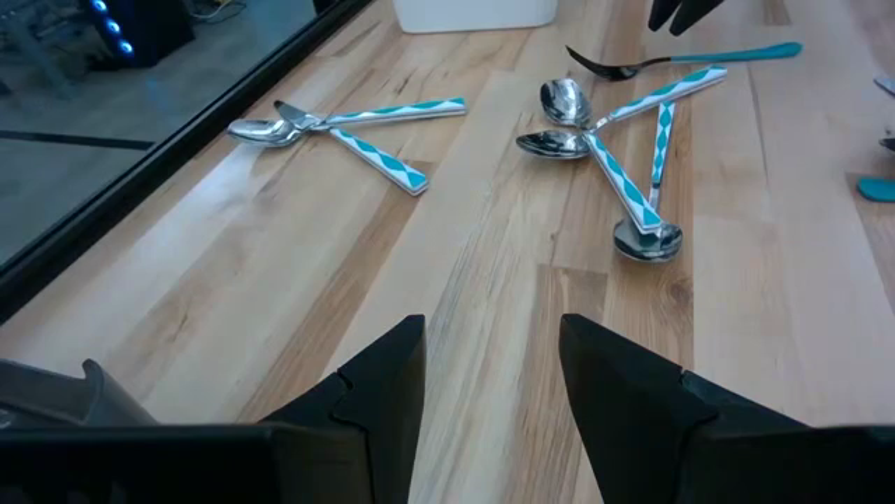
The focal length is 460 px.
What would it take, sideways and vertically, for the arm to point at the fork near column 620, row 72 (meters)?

0.137 meters right and 0.072 meters up

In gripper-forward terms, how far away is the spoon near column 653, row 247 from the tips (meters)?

0.133 meters

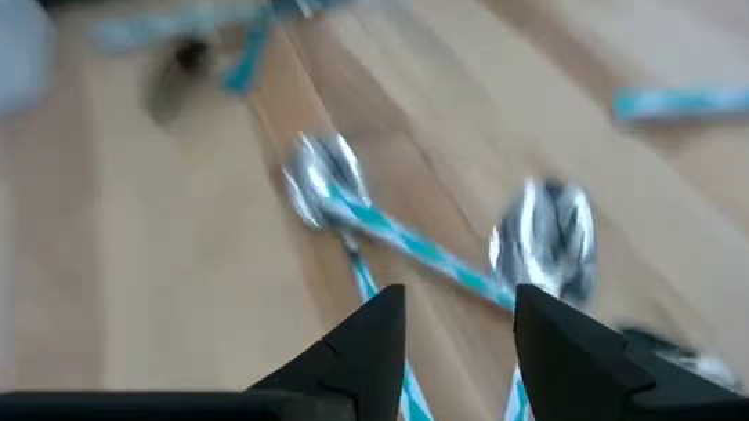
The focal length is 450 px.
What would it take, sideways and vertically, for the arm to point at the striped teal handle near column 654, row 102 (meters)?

0.106 meters right and 0.035 meters up

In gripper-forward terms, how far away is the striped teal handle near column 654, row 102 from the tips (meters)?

0.134 meters

